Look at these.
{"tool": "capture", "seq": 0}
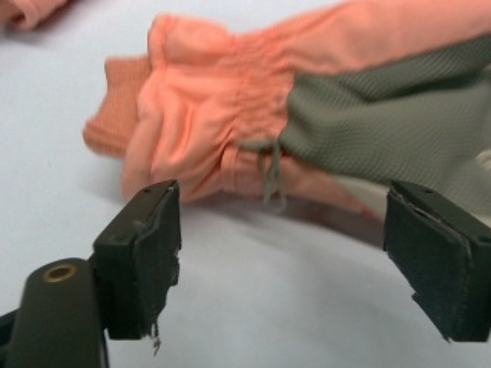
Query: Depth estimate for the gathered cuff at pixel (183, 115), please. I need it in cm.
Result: 12.0
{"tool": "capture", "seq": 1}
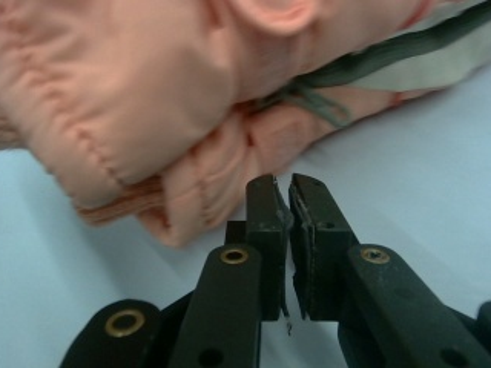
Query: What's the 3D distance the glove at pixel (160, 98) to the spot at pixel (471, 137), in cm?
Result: 12.4
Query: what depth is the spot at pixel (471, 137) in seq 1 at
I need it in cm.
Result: 13.2
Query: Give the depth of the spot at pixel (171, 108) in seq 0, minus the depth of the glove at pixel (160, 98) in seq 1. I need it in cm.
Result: 4.1
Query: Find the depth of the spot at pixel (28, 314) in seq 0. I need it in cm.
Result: 5.5
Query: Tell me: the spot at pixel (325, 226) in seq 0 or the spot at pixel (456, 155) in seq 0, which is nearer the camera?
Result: spot at pixel (456, 155) in seq 0
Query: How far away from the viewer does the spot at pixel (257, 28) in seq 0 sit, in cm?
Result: 21.9
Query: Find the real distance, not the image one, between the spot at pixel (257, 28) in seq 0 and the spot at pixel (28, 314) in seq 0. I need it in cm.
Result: 20.9
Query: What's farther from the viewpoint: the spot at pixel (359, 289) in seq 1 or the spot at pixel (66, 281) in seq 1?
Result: spot at pixel (66, 281) in seq 1
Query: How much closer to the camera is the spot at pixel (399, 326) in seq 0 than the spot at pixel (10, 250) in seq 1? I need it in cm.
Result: 2.6
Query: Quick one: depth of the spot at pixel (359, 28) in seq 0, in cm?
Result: 13.1
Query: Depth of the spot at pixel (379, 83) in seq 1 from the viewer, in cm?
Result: 12.5
